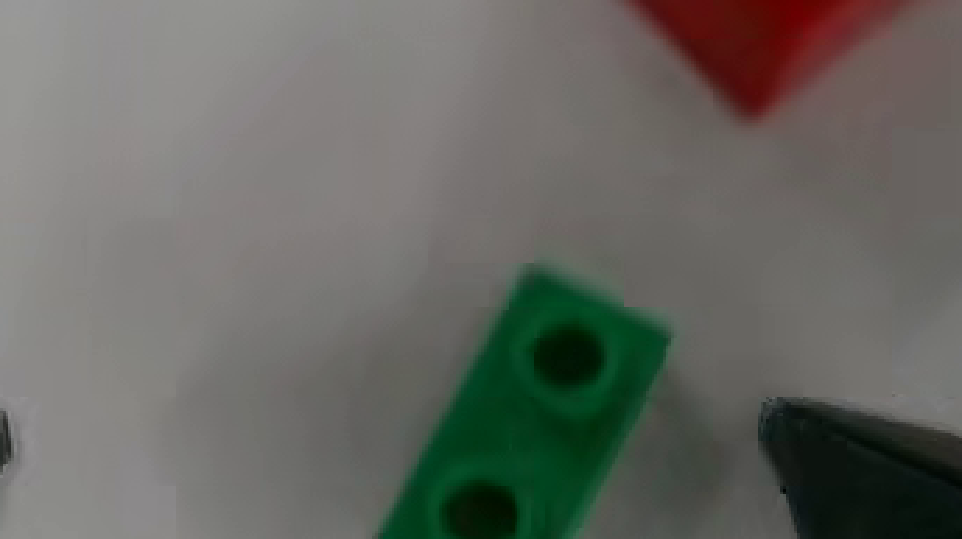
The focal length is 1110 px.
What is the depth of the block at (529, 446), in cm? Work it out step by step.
Physical size: about 1.6 cm
Opposite edges: (452, 405), (600, 485)
Apparent size = sqrt((600 - 452)^2 + (485 - 405)^2) = 168 px
Distance from the camera = focal length * physical size / apparent size = 1110 * 1.6 / 168 = 10.6 cm
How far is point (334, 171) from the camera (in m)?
0.133
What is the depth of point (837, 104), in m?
0.123
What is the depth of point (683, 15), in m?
0.121
